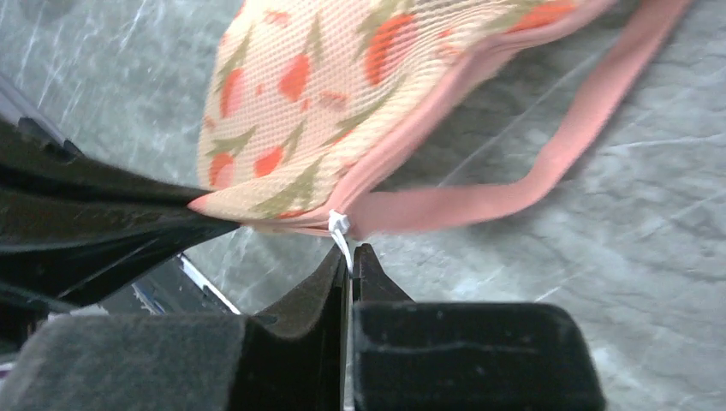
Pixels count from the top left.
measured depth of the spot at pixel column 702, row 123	147 mm
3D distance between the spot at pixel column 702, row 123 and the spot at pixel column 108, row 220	236 mm
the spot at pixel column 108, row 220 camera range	140 mm
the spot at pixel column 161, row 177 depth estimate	318 mm
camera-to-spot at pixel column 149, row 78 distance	315 mm
